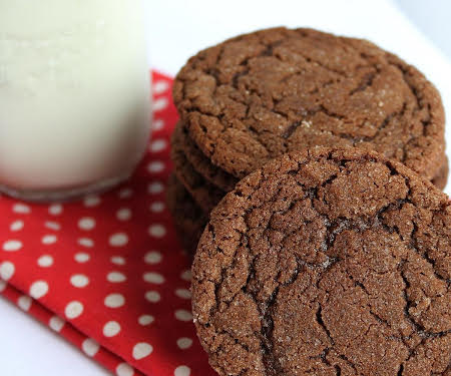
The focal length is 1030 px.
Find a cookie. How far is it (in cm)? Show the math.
Location: (308, 100)
Edges: (173, 90), (442, 110)
Size in the image = sqrt((442 - 173)**2 + (110 - 90)**2) = 270 px
Actual size ~ 7.8 cm
Distance from the camera = focal length * actual size / size in the image = 1030 * 7.8 / 270 = 29.8 cm
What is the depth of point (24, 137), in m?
0.32
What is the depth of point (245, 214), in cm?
27.1
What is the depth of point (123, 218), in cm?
33.8
